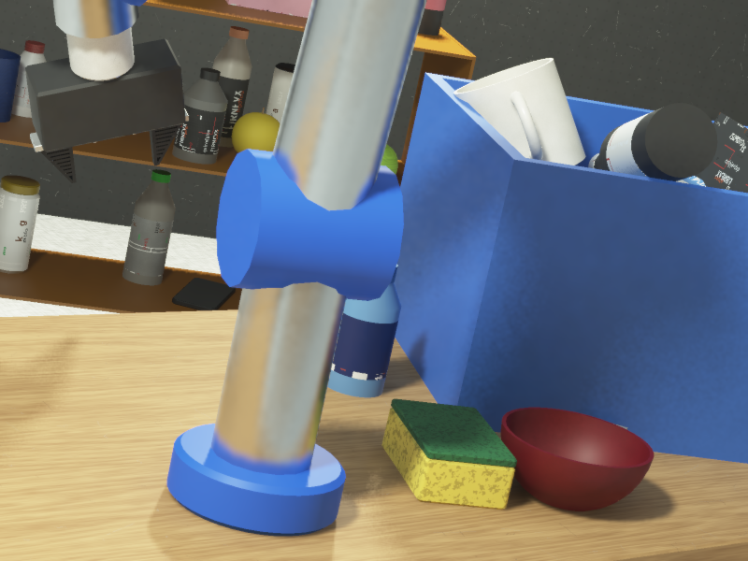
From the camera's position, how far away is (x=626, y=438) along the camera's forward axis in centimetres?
168.5

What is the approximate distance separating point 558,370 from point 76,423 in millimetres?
397

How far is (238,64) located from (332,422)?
6.065 feet

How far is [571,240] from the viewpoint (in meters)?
1.736

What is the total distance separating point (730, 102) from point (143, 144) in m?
1.931

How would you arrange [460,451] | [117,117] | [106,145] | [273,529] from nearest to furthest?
[273,529]
[460,451]
[117,117]
[106,145]

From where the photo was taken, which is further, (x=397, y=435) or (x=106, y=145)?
(x=106, y=145)

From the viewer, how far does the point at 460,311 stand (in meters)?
1.785

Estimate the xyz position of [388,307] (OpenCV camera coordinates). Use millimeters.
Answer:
(11, 21, 1771)

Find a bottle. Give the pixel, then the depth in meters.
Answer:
[660, 144], 1.782 meters

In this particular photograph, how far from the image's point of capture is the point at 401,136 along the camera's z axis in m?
4.838

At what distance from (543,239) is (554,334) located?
79mm

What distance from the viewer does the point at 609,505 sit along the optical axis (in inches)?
64.51

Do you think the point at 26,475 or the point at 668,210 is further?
the point at 668,210

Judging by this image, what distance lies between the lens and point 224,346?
1839 millimetres

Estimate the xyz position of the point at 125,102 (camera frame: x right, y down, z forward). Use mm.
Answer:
(-208, -149, 1876)

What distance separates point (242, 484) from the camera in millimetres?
1463

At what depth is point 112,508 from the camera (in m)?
1.466
